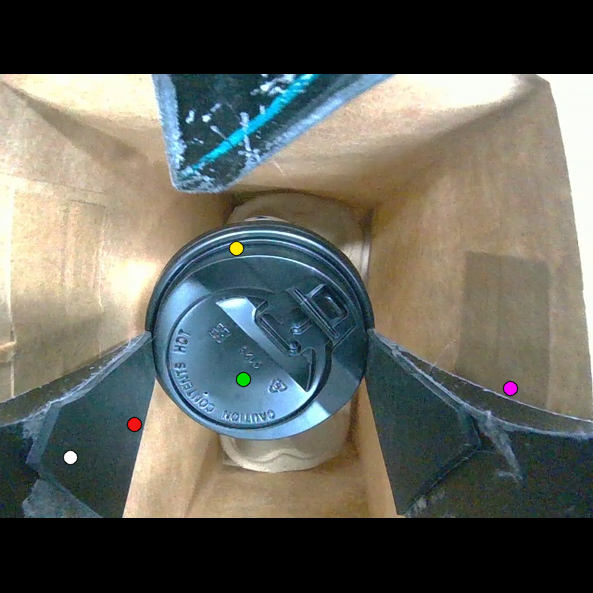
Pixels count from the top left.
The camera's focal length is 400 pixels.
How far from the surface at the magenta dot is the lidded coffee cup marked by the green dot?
about 85 mm

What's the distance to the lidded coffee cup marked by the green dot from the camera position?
about 146 mm

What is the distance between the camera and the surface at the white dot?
about 79 mm

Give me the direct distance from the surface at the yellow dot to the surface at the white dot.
about 82 mm

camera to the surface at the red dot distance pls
about 119 mm

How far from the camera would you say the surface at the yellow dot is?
about 138 mm

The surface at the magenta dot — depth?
about 121 mm

